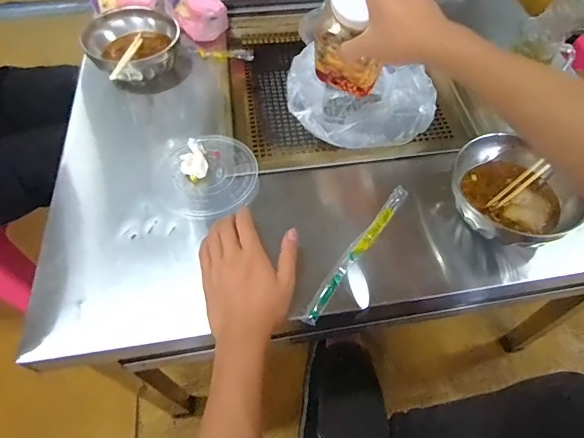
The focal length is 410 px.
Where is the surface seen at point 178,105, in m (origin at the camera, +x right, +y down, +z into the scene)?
(-0.208, -0.209, 0.778)

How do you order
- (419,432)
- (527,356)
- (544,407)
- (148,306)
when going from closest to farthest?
(148,306)
(544,407)
(419,432)
(527,356)

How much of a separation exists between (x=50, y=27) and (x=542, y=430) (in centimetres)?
188.9

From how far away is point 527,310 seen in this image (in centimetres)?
97.7

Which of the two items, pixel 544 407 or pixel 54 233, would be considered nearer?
pixel 54 233

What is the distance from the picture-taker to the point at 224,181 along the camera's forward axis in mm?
608

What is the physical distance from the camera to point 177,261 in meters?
0.55

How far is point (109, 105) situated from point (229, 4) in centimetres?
30.8

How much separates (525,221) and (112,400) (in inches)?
38.22

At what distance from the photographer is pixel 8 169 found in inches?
28.80

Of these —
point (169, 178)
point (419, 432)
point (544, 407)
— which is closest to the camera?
point (169, 178)

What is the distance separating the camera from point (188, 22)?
31.02 inches

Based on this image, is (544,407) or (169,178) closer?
(169,178)

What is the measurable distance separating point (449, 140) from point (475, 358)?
0.58 m

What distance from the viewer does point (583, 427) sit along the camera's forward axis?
25.05 inches

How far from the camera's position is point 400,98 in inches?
24.64

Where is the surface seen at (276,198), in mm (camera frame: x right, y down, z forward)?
(-21, -30, 610)

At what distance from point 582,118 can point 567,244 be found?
58.3 cm

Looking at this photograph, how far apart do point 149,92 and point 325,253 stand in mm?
438

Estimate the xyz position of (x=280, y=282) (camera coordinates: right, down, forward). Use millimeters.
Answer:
(-13, 73, 477)

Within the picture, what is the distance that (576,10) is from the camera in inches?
53.82

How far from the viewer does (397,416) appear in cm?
76.4

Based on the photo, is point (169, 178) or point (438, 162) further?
point (438, 162)
